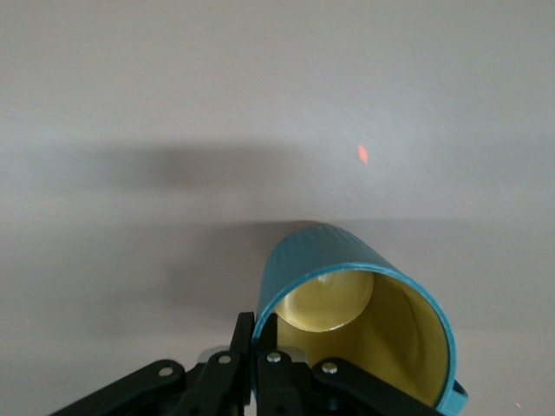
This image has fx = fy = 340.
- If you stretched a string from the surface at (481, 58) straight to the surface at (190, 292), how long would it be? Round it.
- 10 inches
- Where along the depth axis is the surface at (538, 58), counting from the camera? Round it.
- 8 inches
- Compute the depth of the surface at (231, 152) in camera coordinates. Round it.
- 9 inches
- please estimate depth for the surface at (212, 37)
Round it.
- 8 inches
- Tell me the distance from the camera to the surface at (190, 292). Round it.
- 9 inches
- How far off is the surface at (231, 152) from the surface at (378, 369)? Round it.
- 6 inches
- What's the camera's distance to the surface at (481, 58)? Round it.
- 8 inches
